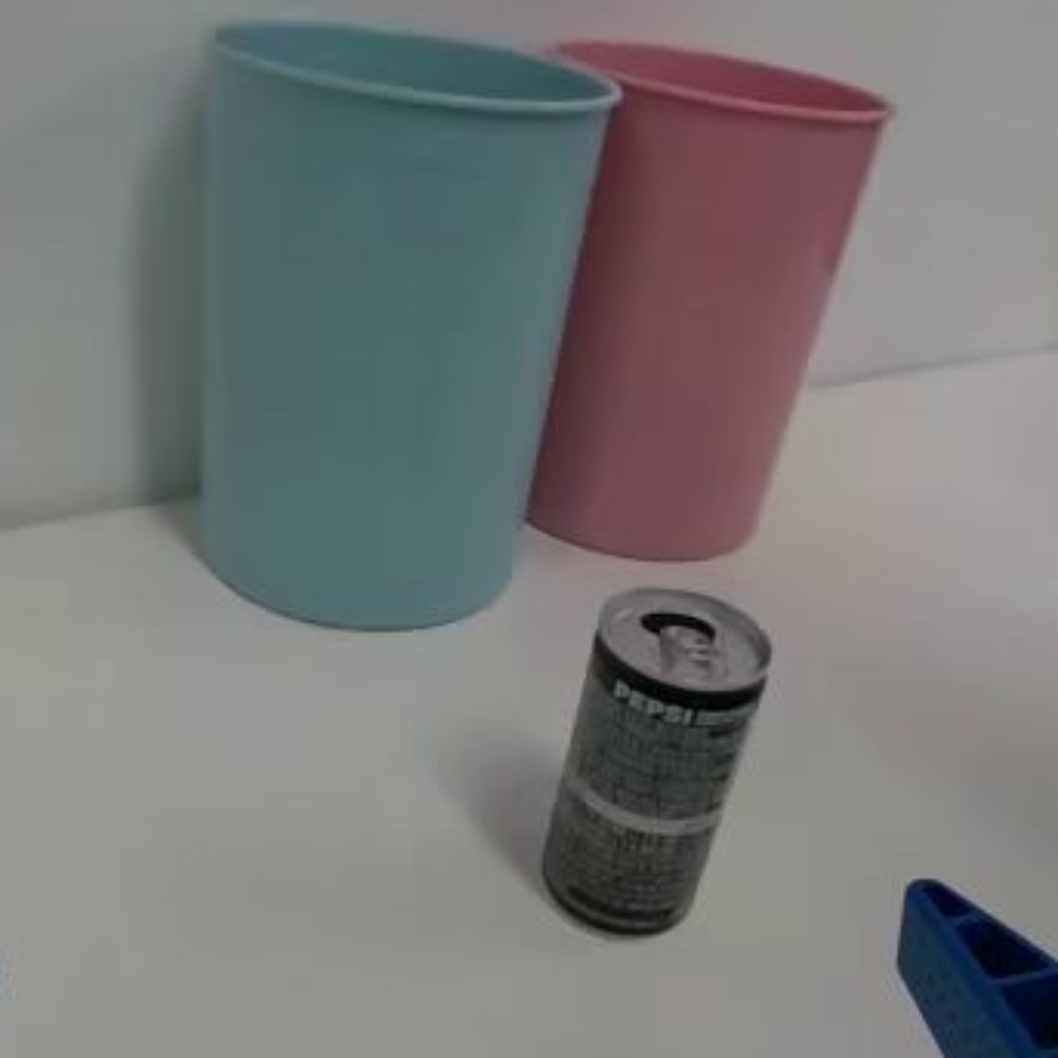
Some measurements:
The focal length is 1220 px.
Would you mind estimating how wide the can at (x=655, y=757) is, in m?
roughly 0.05 m
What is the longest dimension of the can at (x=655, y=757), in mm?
roughly 114 mm
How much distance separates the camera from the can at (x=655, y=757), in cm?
roughly 36 cm
